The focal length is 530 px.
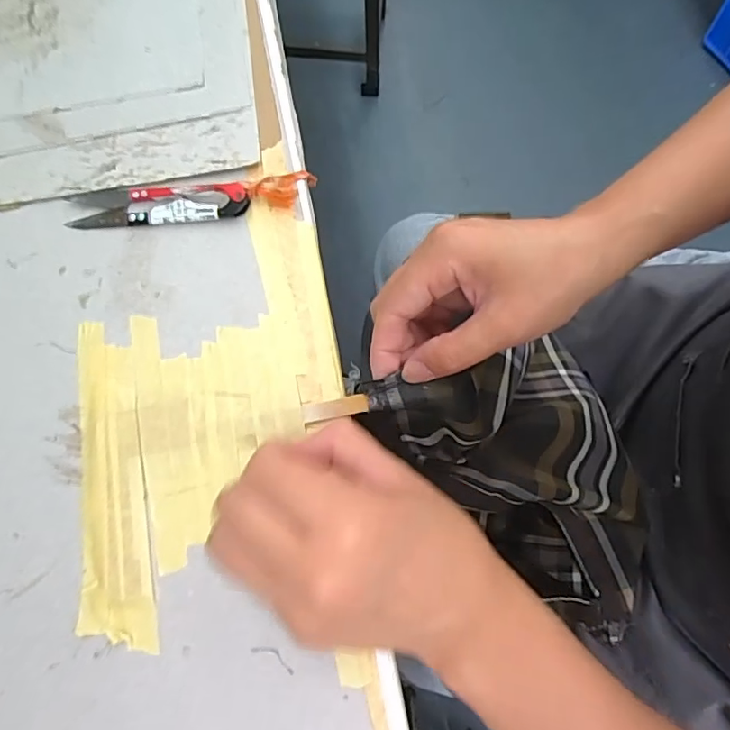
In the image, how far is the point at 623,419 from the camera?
0.418 m

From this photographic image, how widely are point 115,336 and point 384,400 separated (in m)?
0.149

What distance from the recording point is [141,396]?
275mm

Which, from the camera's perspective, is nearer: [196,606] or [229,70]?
[196,606]

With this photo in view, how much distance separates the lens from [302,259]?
0.986 ft

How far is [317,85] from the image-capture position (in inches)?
45.81

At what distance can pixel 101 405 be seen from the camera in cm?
27.5

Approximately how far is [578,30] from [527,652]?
1434mm

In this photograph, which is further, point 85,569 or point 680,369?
point 680,369

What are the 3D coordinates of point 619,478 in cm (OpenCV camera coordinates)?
(18.5, 8.2, 38.7)

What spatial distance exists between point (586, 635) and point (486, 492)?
0.509ft

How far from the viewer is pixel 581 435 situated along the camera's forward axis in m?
0.379

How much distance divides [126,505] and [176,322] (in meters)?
0.097

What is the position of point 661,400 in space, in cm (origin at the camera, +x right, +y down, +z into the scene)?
(21.9, 2.6, 39.2)

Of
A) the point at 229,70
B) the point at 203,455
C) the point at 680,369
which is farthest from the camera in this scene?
the point at 680,369

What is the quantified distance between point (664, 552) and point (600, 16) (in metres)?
1.337

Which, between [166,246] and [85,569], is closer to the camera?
[85,569]

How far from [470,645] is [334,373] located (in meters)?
0.140

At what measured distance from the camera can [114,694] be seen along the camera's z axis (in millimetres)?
238

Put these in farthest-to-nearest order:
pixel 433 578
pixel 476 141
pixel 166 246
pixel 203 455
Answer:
pixel 476 141
pixel 166 246
pixel 203 455
pixel 433 578

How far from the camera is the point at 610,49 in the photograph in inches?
48.30

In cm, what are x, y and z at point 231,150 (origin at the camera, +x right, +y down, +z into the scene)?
(-8.0, -12.8, 31.7)

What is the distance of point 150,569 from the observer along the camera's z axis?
0.825 ft
